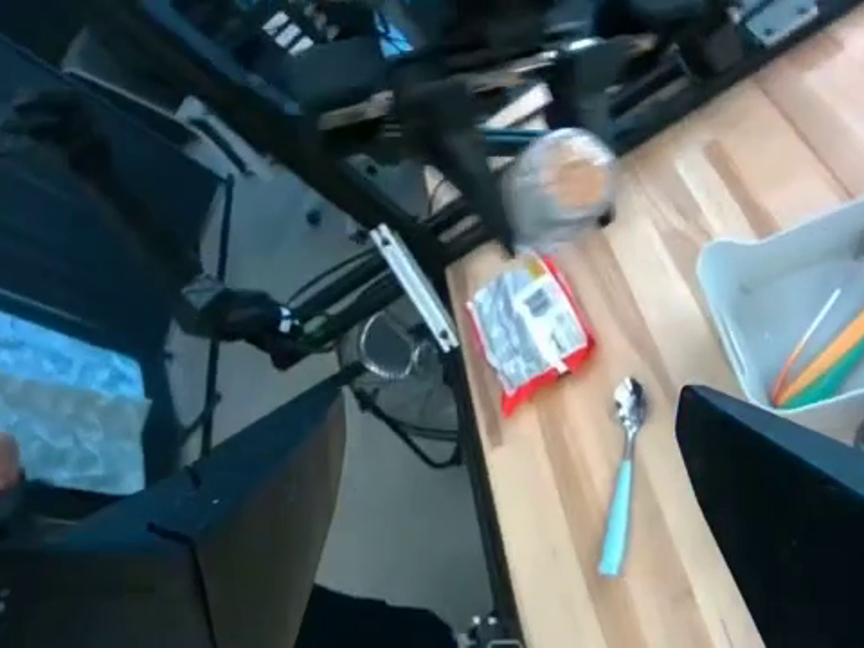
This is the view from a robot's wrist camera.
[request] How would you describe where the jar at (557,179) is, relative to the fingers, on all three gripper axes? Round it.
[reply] Right by 2cm, up by 3cm, forward by 13cm.
